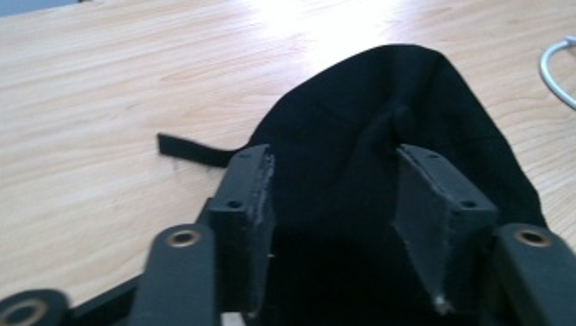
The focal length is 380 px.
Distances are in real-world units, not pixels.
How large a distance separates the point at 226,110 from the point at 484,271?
0.259 metres

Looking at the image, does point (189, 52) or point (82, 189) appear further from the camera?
point (189, 52)

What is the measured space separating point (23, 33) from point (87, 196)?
0.797 ft

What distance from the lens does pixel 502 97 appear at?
1.035ft

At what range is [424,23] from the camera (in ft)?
1.293

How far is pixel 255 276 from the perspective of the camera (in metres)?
0.079

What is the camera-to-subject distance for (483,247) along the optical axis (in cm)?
7.2

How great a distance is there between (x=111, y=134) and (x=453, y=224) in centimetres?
27.5

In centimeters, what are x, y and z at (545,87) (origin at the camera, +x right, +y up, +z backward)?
(22.8, 6.7, -32.4)

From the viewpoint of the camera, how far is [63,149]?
0.279 m

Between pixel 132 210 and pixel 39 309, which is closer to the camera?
pixel 39 309

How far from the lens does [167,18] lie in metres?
0.401

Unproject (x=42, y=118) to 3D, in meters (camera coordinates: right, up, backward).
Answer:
(-0.194, 0.035, -0.301)

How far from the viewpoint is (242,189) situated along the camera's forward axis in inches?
3.20

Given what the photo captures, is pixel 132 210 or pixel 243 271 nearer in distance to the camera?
pixel 243 271

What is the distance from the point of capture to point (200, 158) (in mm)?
270

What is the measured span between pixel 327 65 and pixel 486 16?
20.5cm
